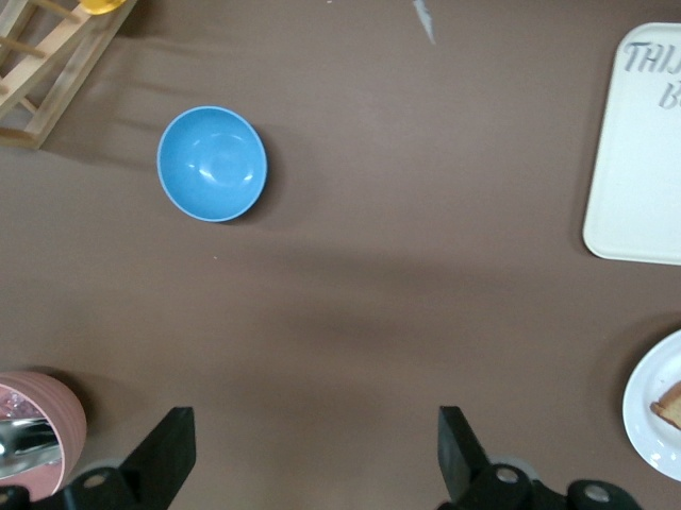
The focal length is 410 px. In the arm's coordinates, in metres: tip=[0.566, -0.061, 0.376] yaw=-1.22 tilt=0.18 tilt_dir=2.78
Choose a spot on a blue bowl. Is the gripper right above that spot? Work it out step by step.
Blue bowl: at (211, 159)
Spot straight below the gripper: (371, 241)
Error right in the image ≈ -0.201 m
Error up in the image ≈ 0.109 m
Image right, in the arm's axes = (cos(yaw), sin(yaw)) = (cos(-1.22), sin(-1.22)) = (0.344, -0.939)
Image up, in the arm's axes = (-sin(yaw), cos(yaw)) = (0.939, 0.344)
Move = error right * image right + error up * image up = -0.201 * (0.344, -0.939) + 0.109 * (0.939, 0.344) = (0.033, 0.226) m
Target = tip + move = (0.566, -0.061) + (0.033, 0.226) = (0.599, 0.165) m
Distance to move = sqrt(0.033^2 + 0.226^2) = 0.228 m
Lined up (within 0.02 m)? 0.228 >= 0.02, so no
